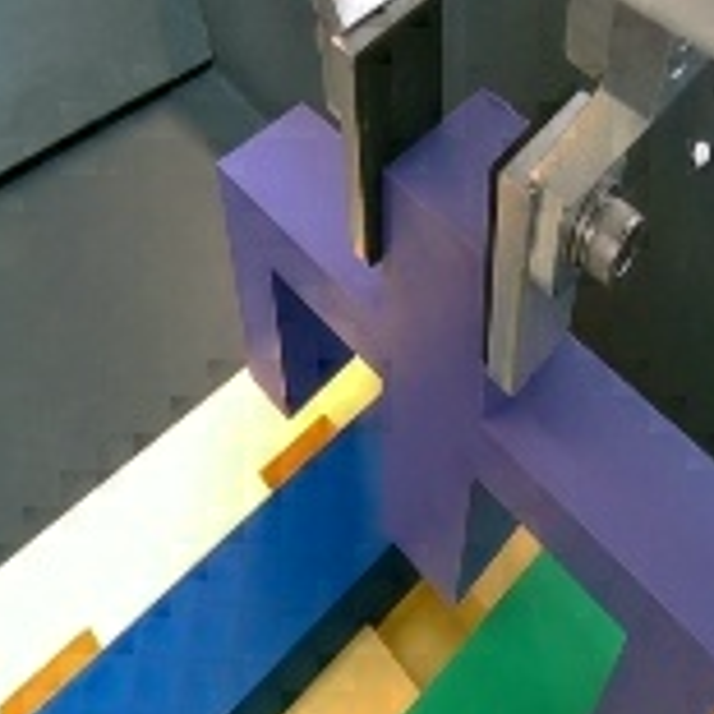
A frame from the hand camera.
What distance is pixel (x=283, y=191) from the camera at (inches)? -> Approximately 7.7 inches.
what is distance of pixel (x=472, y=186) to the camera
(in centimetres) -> Approximately 14.2 centimetres.
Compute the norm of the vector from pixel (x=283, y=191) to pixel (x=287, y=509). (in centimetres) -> Approximately 7.8 centimetres.
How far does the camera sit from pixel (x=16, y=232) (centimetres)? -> Approximately 42.3 centimetres.
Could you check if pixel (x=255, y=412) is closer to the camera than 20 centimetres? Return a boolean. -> False
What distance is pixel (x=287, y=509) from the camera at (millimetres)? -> Approximately 232 millimetres.
